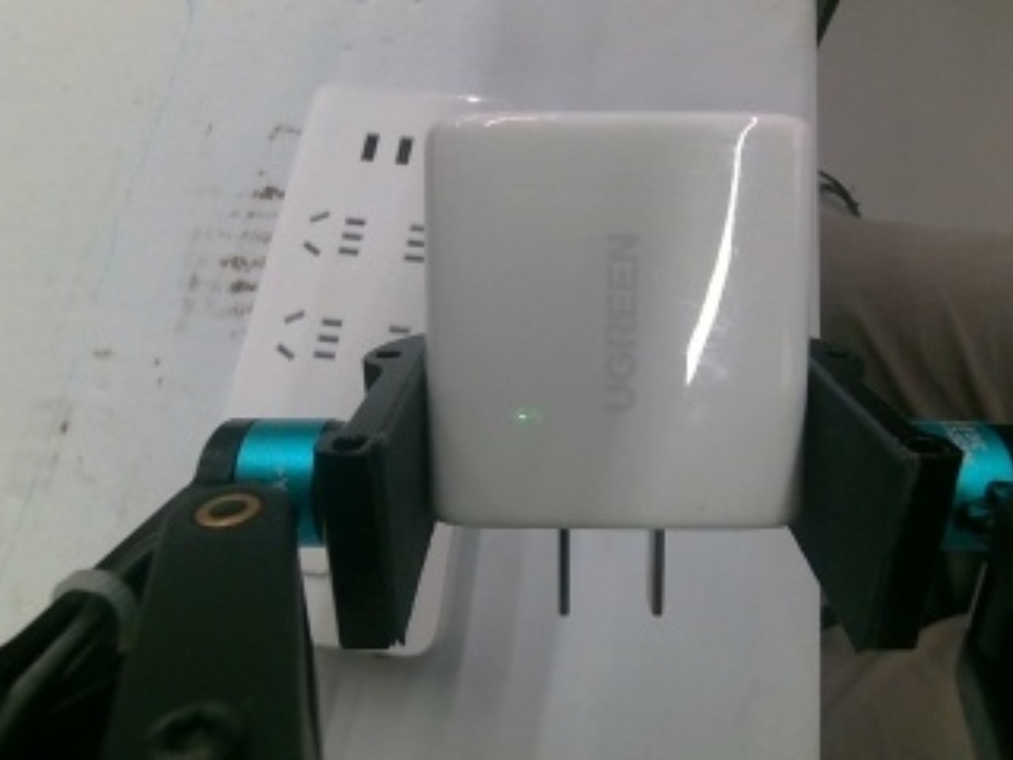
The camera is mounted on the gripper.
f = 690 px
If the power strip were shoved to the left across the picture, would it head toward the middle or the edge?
the edge
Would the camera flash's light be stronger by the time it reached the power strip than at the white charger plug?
no
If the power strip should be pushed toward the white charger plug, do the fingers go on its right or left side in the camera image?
left
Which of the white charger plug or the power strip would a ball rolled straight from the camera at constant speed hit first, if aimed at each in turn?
the white charger plug
